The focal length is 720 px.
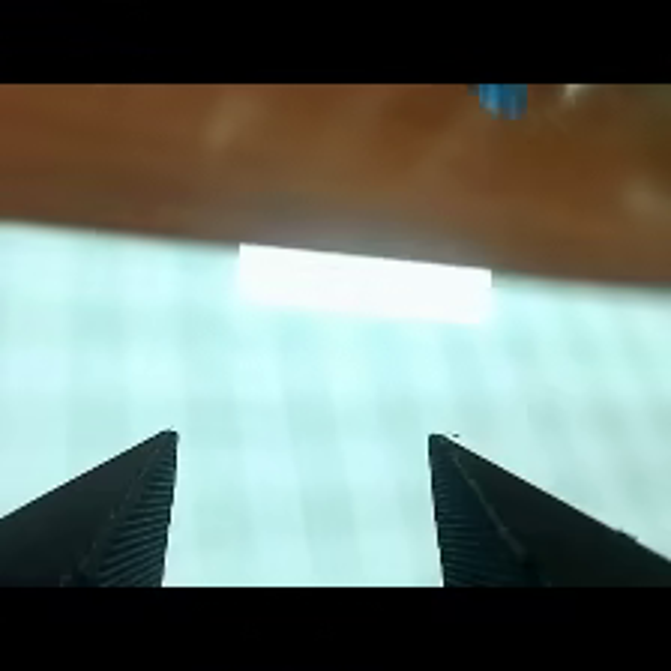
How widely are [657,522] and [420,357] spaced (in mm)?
248

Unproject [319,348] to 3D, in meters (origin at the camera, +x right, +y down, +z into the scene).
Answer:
(0.006, 0.001, 0.557)

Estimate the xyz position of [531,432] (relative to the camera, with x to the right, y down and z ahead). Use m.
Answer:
(0.185, 0.072, 0.604)

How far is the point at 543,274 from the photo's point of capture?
71.0 cm

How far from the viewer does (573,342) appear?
2.242 feet

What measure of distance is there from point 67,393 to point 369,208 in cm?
32.2

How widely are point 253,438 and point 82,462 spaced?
115 millimetres

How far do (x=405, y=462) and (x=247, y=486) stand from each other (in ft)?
0.420

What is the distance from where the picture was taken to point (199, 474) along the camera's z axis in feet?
1.542

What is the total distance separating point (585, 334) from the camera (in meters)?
0.697

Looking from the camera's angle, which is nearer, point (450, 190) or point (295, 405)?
point (295, 405)

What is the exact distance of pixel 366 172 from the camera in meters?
0.670

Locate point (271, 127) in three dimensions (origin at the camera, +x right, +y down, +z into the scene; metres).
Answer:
(-0.037, -0.198, 0.646)

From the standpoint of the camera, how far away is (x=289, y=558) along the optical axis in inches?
18.46

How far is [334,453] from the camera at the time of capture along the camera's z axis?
51.8 cm

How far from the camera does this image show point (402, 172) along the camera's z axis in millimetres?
691

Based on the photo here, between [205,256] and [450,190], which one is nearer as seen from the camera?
[205,256]

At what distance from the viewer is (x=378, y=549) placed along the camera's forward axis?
496mm

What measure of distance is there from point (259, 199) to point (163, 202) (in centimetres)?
8.3

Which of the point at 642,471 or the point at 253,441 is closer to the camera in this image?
the point at 253,441

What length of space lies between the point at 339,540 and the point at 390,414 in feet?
0.365
